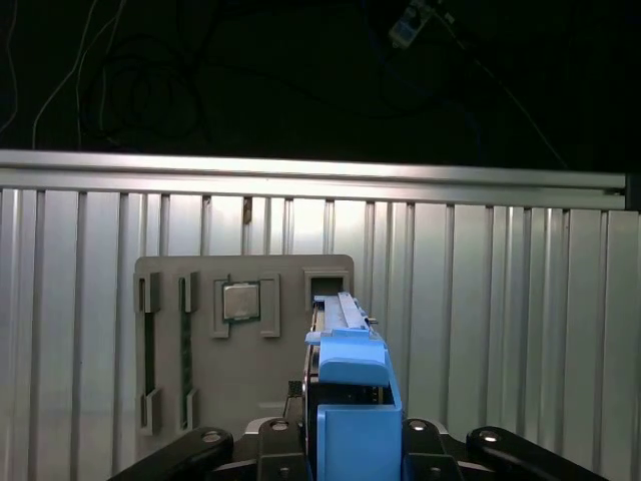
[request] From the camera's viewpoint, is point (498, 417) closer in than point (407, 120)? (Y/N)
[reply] Y
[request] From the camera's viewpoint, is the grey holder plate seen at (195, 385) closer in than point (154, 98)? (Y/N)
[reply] Y
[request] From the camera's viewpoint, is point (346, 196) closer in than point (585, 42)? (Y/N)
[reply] Y
